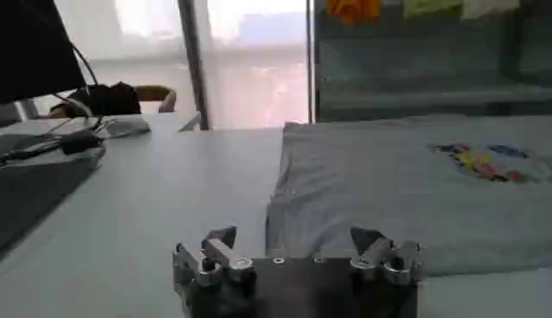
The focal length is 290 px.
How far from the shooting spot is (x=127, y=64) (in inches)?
71.37

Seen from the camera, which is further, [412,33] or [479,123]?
[412,33]

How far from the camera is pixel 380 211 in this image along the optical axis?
332 millimetres

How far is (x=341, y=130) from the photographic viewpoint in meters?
0.604

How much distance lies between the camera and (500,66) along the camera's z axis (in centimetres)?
138.4

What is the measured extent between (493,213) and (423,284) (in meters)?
0.148

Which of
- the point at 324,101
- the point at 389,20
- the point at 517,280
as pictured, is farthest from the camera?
the point at 389,20

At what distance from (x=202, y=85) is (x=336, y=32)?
88.6 centimetres

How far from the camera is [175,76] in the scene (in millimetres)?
1815

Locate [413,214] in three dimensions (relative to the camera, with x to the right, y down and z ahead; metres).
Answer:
(0.157, 0.062, 0.320)

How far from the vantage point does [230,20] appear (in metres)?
1.643

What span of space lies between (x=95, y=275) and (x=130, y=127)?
0.498 meters

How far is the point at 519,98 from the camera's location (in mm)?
1079

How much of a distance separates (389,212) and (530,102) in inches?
54.83

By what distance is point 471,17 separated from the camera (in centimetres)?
98.4

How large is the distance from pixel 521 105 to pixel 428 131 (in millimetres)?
1148

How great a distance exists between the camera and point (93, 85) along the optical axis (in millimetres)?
1604

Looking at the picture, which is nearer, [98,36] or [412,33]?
[412,33]

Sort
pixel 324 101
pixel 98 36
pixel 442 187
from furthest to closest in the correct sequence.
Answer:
pixel 98 36, pixel 324 101, pixel 442 187

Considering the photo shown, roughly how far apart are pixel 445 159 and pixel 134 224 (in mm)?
461

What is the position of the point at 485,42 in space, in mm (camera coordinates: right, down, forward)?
(1020, -566, 1367)

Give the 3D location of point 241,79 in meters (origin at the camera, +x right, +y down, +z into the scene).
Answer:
(-0.203, -0.501, 1.768)
